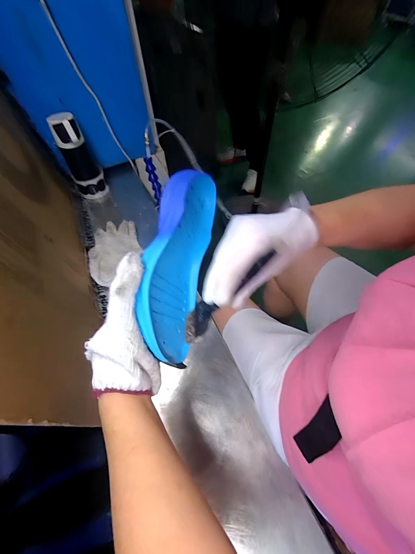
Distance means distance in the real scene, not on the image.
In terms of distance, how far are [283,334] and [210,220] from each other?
249 millimetres

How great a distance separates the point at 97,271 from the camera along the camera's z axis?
21.57 inches

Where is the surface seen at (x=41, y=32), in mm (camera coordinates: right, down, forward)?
(-335, -493, 490)

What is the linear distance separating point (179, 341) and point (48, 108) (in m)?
0.684

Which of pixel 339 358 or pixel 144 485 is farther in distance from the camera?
pixel 339 358

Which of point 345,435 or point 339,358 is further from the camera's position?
point 339,358

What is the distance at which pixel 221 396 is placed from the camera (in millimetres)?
420

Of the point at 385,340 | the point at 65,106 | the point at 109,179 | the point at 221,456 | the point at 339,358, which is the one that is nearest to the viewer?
the point at 385,340

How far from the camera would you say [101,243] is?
0.590 m

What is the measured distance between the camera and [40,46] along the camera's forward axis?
1.659 feet

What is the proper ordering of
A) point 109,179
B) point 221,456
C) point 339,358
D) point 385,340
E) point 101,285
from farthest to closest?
1. point 109,179
2. point 101,285
3. point 221,456
4. point 339,358
5. point 385,340

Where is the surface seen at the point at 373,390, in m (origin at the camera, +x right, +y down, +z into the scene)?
(0.133, 0.091, 0.195)

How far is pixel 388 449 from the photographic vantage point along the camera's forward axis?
0.167 metres

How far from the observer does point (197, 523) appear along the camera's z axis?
6.79 inches

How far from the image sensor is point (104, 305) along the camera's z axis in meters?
0.523

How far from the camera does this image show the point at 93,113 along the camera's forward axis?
645 millimetres

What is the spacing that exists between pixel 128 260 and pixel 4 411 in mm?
153

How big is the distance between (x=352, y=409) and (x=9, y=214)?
46.4 cm

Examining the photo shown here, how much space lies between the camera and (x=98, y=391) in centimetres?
22.2

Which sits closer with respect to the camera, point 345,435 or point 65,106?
point 345,435

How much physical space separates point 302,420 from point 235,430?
0.130 meters

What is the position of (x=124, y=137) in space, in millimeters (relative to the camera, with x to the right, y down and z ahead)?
(-252, -422, 737)
